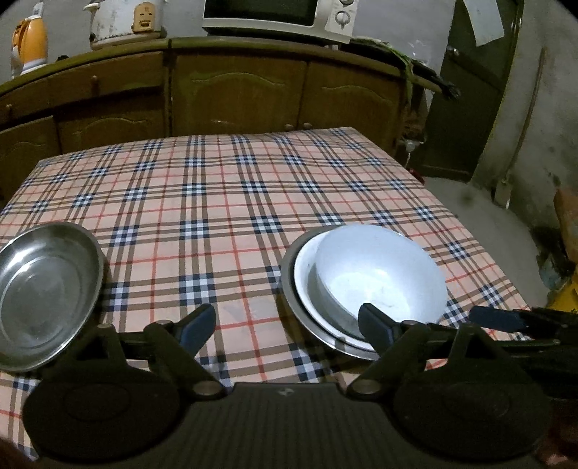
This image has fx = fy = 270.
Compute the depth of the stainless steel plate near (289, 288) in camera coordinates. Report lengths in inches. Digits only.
9.5
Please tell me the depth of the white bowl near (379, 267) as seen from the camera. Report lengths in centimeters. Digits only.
27.7
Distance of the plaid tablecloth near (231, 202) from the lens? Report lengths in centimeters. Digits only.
41.1
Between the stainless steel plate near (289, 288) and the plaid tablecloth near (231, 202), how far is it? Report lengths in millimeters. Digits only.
220
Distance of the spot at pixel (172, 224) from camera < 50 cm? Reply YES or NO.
YES
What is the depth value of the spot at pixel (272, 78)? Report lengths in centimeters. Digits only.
66.0
